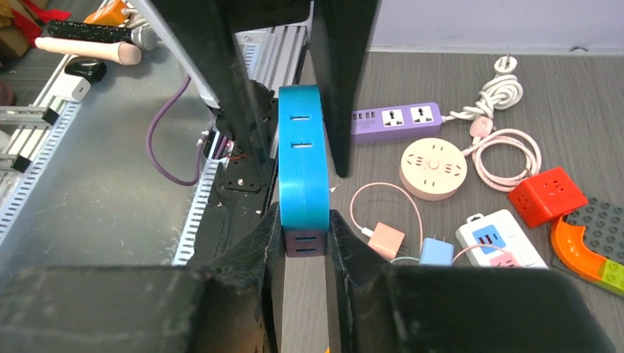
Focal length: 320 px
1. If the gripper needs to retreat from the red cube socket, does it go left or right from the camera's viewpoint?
left
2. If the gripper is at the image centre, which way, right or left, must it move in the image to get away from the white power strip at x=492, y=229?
left
